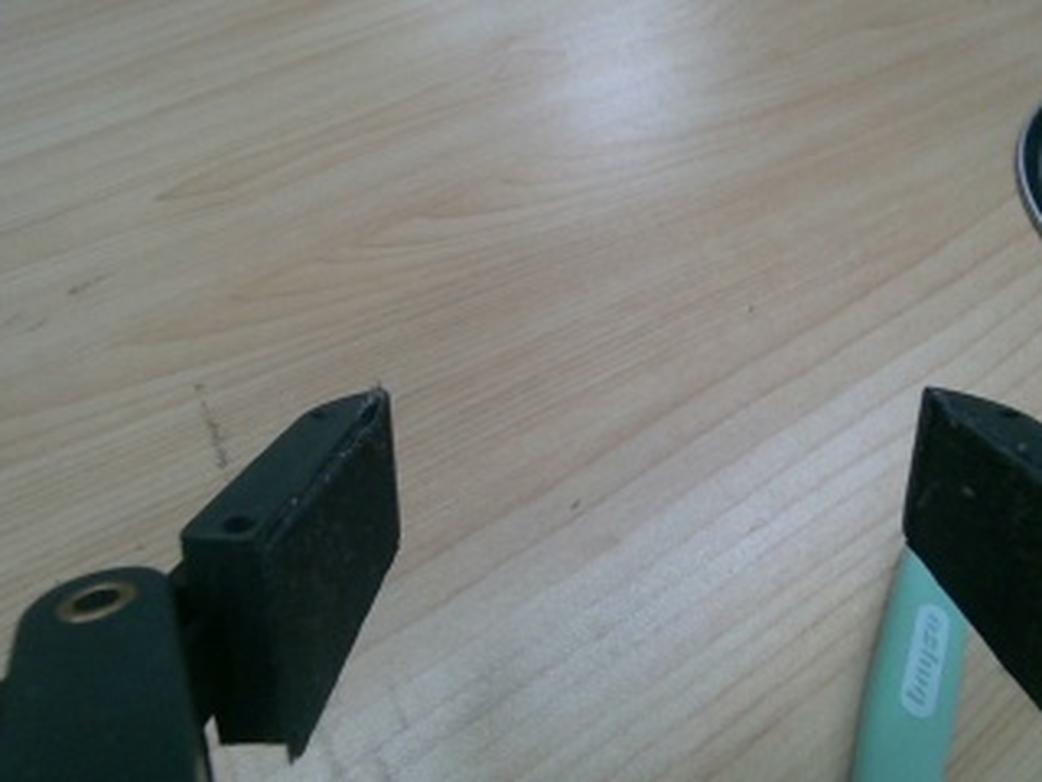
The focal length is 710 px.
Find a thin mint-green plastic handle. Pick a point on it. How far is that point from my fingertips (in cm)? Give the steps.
Where the fingertips would meet: at (637, 438), depth ≈ 11.4 cm
Thin mint-green plastic handle: at (919, 659), depth ≈ 15.2 cm
Forward = object depth - fingertip depth = 15.2 - 11.4 = 3.8 cm
Right of the fingertips ≈ 6.5 cm
Down from the fingertips ≈ 5.1 cm
Straight-line distance = √(forward² + right² + down²) = √(3.8² + 6.5² + 5.1²) = 9.1 cm
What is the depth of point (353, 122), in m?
0.26
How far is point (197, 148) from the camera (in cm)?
24.9
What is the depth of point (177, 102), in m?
0.26
